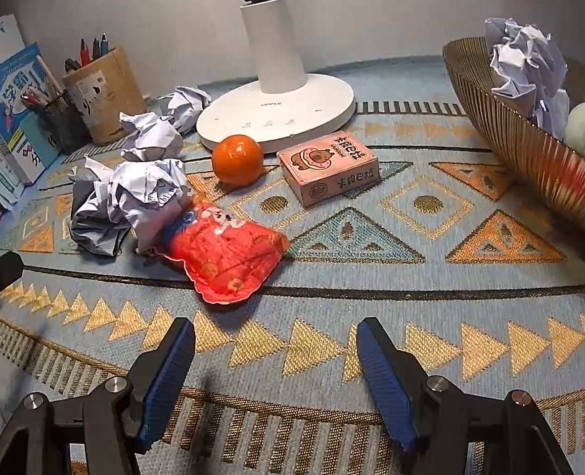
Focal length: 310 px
**Question:** How far into the scene is the white desk lamp located at <275, 102>, counting from the camera?
A. 280 millimeters
B. 73 millimeters
C. 143 millimeters
**Answer:** A

**Question:** Is it the patterned mat located at <369, 290> or the small pink box located at <330, 169> that's closer to the camera?
A. the patterned mat
B. the small pink box
**Answer:** A

**Question:** Which one's nearer, the point at <129, 114> or the red snack packet located at <228, 255>?
A. the red snack packet located at <228, 255>
B. the point at <129, 114>
**Answer:** A

